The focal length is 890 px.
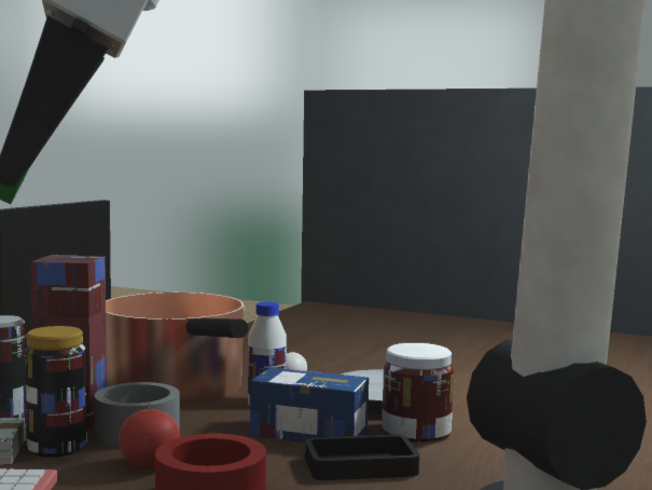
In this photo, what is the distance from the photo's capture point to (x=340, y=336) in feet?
5.211

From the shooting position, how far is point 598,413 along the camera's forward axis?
0.722 m

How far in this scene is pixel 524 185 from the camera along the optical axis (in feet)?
5.590

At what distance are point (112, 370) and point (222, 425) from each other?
19.2cm

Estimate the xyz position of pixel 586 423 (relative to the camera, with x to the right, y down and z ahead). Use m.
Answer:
(0.208, 0.142, 0.718)

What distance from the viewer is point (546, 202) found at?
28.76 inches

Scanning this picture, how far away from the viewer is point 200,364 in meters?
1.169

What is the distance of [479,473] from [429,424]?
101 millimetres

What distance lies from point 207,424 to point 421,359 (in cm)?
27.6

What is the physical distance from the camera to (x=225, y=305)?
1.315m

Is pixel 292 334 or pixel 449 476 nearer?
pixel 449 476

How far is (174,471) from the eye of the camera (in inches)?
32.13

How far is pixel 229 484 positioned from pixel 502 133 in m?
1.081

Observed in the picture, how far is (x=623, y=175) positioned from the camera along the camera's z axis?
732 millimetres

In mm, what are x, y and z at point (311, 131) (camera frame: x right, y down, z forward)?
(-29, -238, 1872)

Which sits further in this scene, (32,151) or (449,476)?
(449,476)

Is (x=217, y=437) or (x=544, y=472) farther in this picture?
(x=217, y=437)
